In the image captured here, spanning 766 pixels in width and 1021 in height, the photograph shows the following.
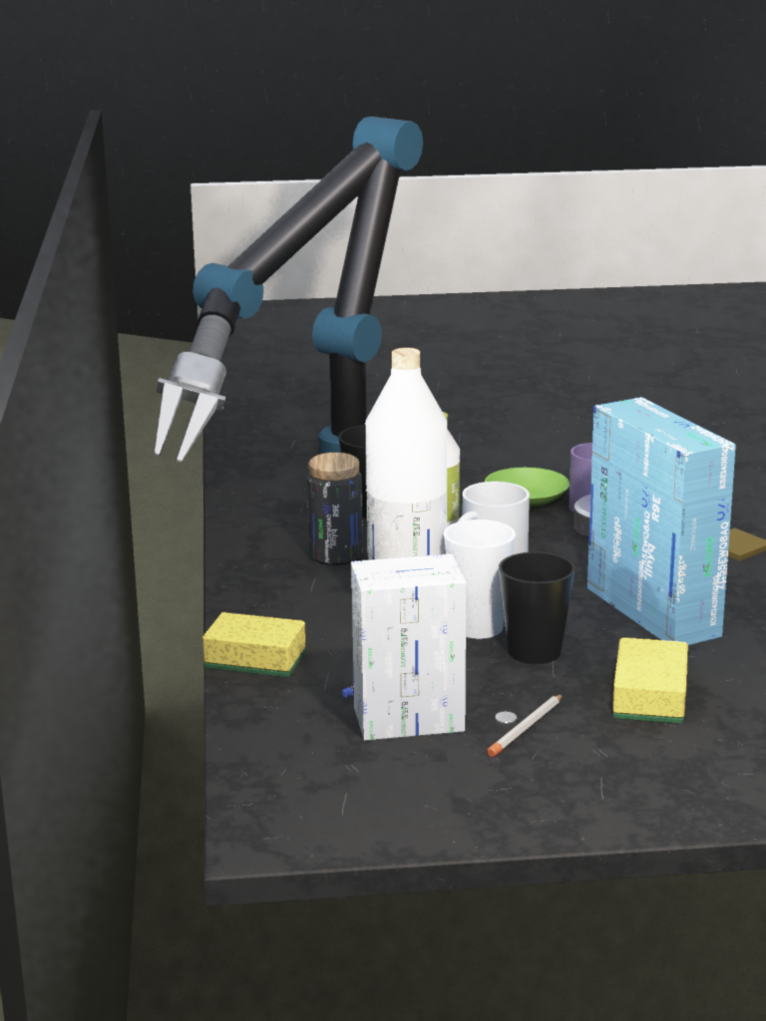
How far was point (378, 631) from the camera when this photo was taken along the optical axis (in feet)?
5.43

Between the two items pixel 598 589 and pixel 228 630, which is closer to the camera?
pixel 228 630

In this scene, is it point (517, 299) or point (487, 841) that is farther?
point (517, 299)

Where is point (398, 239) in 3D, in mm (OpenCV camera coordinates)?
(29, -499, 3181)

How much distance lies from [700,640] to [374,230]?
77.6 centimetres

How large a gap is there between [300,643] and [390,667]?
205mm

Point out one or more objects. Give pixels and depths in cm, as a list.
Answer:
- pencil (523,726): 170.3 cm
- tile (744,544): 211.3 cm

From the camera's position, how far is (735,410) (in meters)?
2.60

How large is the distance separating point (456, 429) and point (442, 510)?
659mm

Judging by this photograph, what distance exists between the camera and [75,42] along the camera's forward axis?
569.9cm

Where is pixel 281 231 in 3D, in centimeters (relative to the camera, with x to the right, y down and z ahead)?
(-13.6, -37.5, 231.9)

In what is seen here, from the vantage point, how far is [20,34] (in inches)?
227.42

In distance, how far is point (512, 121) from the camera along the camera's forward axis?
516.5 cm

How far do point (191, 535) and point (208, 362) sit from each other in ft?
7.13

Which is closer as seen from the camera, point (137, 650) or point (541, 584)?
point (541, 584)

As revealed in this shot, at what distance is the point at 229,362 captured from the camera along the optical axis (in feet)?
9.34

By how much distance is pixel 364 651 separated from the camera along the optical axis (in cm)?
166.1

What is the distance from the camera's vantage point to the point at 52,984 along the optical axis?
1.70m
